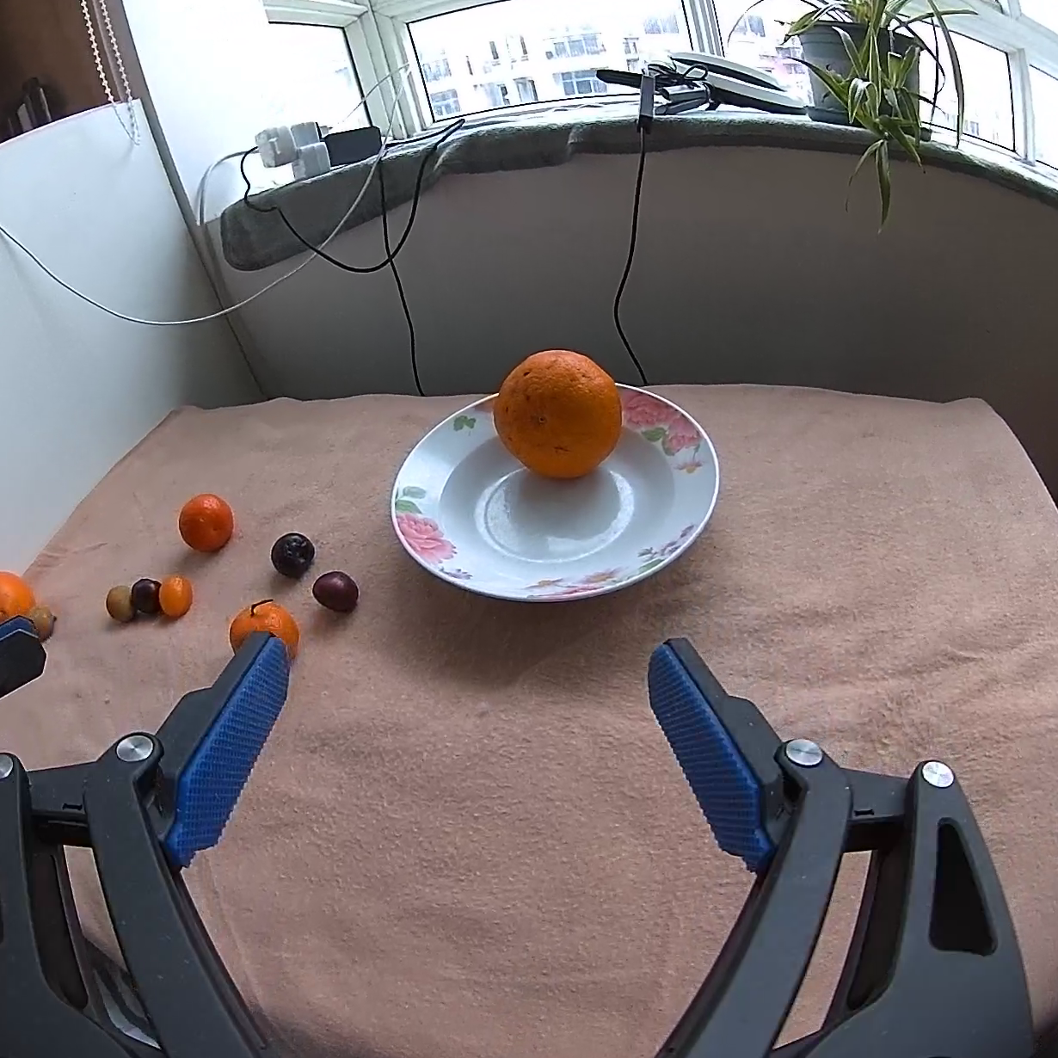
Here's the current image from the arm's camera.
Dragging a cursor across the photo from the left edge to the right edge, which would it pass first, the tangerine at (205, 521) or the large orange at (558, 413)?
=> the tangerine
Suppose the left side of the image were blacked out. Would the tangerine at (205, 521) be hidden?
=> yes
